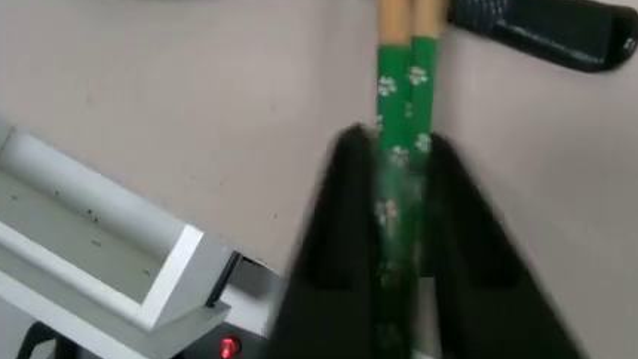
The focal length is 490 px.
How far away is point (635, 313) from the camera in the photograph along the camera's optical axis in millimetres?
102

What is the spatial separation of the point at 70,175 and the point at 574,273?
0.58m

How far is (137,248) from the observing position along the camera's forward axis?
1.867 ft

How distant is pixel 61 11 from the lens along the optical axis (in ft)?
0.40

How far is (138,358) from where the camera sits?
0.39 metres

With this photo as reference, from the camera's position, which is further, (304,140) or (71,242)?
(71,242)

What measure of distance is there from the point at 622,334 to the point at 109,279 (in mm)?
428

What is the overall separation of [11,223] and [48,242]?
3.6cm

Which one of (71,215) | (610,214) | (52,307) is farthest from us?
(71,215)

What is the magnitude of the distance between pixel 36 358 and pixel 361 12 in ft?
2.69

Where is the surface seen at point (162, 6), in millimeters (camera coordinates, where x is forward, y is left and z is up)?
(120, 38, 43)

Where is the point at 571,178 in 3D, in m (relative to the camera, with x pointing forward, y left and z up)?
(0.105, -0.057, 0.000)

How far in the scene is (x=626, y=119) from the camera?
0.10 m

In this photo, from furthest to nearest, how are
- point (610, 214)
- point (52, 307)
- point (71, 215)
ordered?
point (71, 215) → point (52, 307) → point (610, 214)

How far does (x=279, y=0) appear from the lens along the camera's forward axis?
0.12 metres

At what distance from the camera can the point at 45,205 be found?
0.56 meters

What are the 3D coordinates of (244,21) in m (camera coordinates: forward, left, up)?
(0.118, 0.018, 0.038)

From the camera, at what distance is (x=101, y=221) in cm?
57.3

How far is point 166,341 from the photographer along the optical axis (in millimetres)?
441

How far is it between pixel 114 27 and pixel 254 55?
3.5cm

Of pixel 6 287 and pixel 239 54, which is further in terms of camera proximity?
pixel 6 287

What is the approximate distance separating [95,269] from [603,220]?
44.2 cm

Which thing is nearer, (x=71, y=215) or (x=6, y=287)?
(x=6, y=287)
